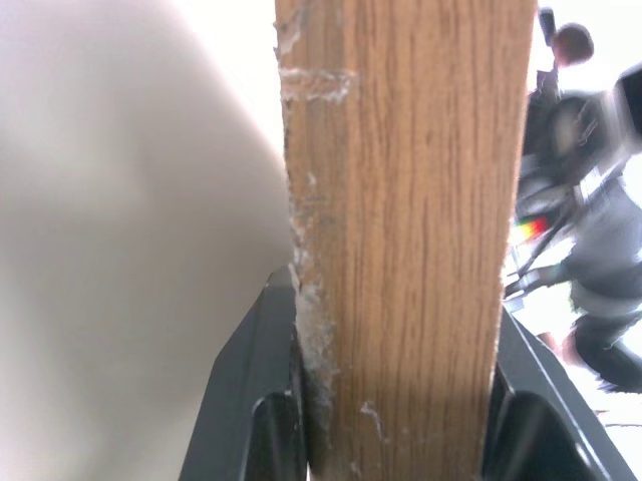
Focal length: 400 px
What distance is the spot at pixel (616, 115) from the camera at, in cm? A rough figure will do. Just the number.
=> 18
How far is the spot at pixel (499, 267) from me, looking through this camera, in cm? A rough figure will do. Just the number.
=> 5
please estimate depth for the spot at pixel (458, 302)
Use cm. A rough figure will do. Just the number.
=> 5
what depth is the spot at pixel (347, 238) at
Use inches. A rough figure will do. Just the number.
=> 2
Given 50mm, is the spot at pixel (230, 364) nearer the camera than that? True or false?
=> False
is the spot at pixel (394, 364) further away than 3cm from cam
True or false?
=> True
